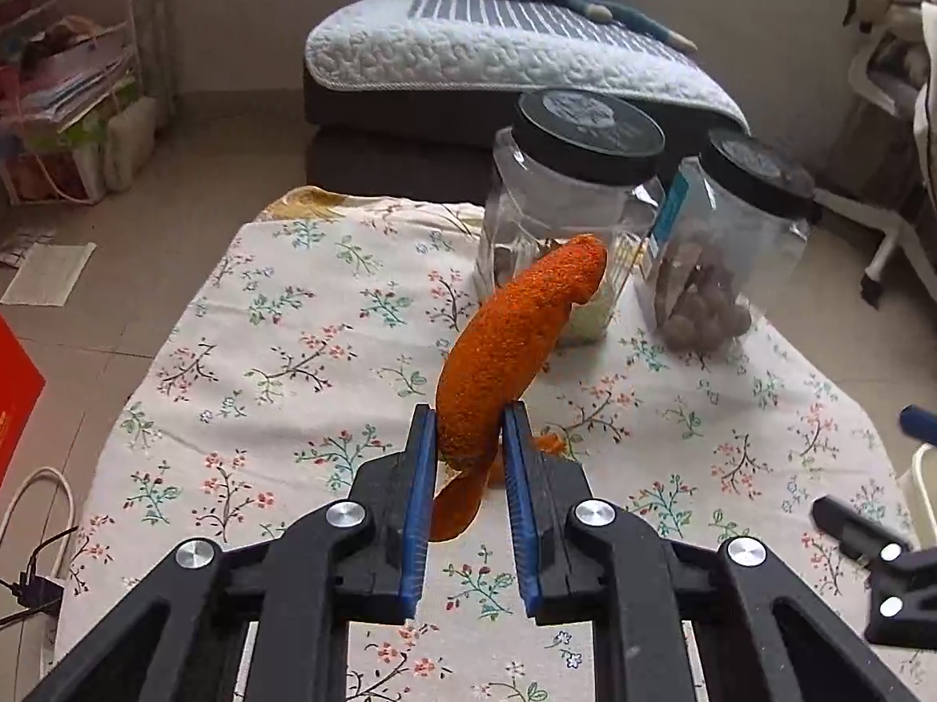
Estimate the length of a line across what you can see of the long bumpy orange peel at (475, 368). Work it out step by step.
Real size ≈ 2.0 cm
Opposite edges: (448, 354), (522, 393)
Size in the image = √((522 - 448)² + (393 - 354)²) = 84 px
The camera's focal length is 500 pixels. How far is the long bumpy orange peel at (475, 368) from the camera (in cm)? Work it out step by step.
Distance from the camera = focal length × real size / size in the image = 500 × 2.0 / 84 = 11.9 cm
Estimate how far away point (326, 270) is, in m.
0.383
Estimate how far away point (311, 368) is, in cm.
32.2
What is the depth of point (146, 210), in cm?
84.0
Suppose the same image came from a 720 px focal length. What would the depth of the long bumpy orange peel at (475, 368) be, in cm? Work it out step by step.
Distance from the camera = focal length × real size / size in the image = 720 × 2.0 / 84 = 17.1 cm
